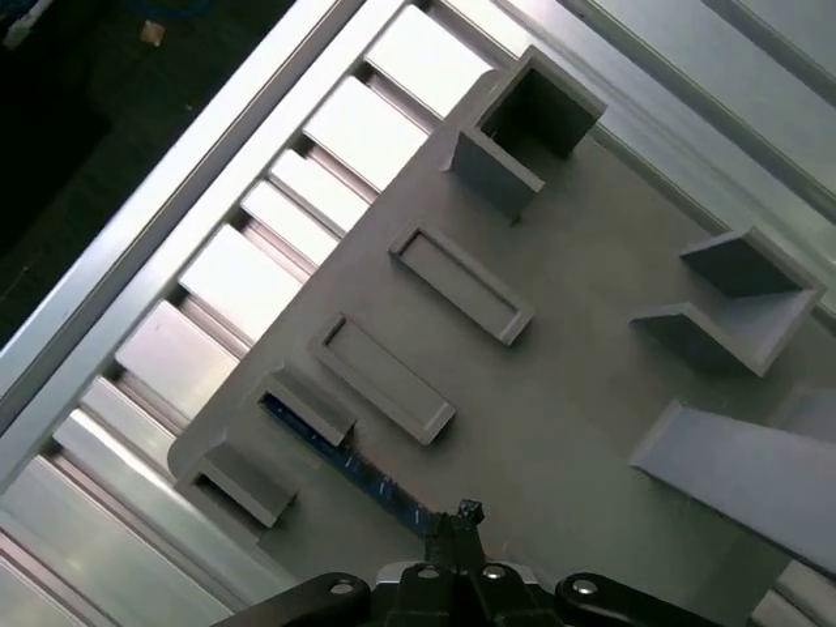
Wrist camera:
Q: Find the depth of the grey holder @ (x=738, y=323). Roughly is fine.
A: ~19cm
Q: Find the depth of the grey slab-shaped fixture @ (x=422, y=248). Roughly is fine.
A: ~20cm
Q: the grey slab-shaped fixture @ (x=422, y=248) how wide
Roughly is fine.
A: ~2cm
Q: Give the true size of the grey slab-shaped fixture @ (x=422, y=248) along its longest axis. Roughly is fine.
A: ~6cm
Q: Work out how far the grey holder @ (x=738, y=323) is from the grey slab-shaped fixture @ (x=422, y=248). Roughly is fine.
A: ~12cm
